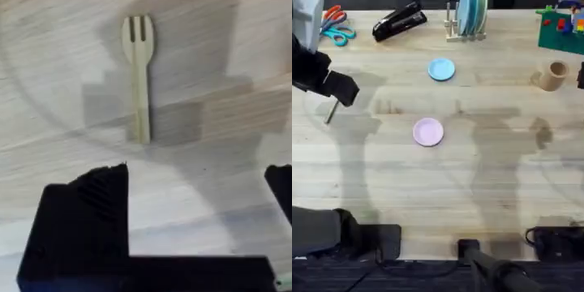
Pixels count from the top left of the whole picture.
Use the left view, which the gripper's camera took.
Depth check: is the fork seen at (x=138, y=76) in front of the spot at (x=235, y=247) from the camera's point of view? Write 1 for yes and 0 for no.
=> 1
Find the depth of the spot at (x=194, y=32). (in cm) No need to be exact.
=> Depth: 25 cm.
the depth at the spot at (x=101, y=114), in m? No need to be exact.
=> That's 0.29 m.
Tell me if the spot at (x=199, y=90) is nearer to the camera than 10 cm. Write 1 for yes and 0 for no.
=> 0
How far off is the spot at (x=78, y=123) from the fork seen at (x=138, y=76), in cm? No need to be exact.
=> Estimated: 7 cm.
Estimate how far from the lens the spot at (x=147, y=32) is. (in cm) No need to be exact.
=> About 25 cm from the camera.
